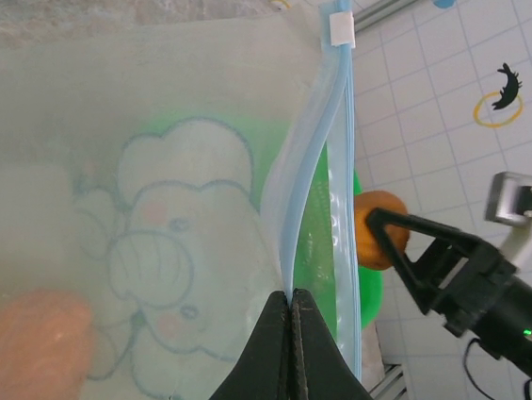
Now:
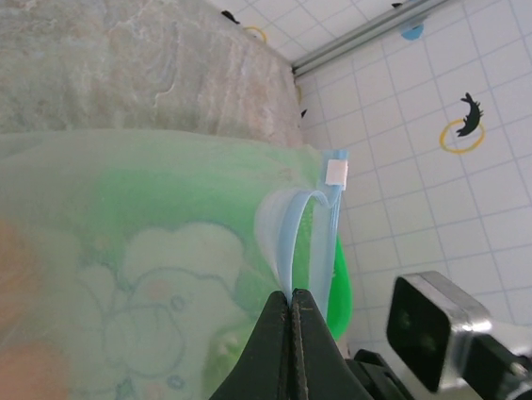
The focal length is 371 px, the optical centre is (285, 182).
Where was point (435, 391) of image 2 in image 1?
moved
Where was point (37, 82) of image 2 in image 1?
[66, 53]
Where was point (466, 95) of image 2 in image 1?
[503, 66]
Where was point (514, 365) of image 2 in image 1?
moved
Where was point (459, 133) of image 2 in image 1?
[495, 106]
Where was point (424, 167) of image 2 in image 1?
[456, 142]
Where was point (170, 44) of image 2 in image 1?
[196, 16]
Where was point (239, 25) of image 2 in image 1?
out of view
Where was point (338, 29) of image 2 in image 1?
out of view
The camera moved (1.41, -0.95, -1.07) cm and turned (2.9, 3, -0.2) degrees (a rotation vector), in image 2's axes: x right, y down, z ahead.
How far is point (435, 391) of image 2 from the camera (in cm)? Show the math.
Same point in image 1: it moved, so can't triangulate
Depth ≈ 16.4 cm
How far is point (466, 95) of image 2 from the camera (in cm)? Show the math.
Same point in image 1: (503, 66)
Lens distortion: small
Corrected for the turn = (503, 66) rotated by (-2.9, -3, 0.2) degrees = (475, 90)
Disparity in x = 475 - 466 = 9 px, too small to triangulate
Depth ≈ 71.4 cm
